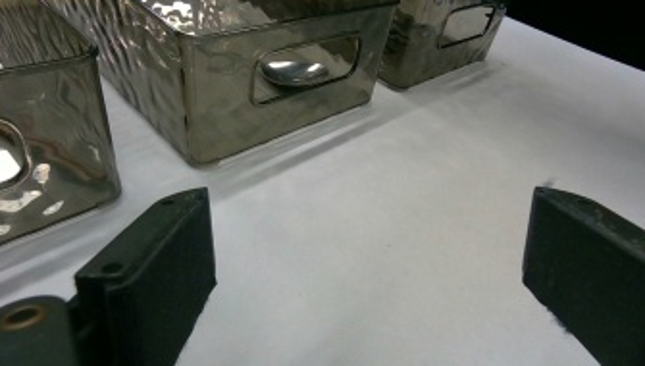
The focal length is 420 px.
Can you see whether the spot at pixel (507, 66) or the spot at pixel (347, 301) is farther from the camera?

the spot at pixel (507, 66)

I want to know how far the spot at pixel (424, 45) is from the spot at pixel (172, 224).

284 mm

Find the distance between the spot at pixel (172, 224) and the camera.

81 mm

